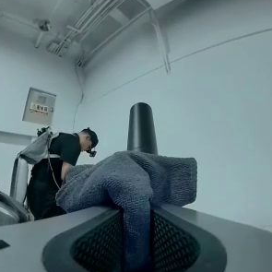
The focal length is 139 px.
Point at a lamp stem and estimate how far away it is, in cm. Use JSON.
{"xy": [142, 129], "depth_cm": 18.4}
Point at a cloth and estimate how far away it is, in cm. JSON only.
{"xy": [128, 181], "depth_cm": 9.2}
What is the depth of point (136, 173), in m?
0.10
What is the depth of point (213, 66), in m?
1.02
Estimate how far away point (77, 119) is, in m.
2.38
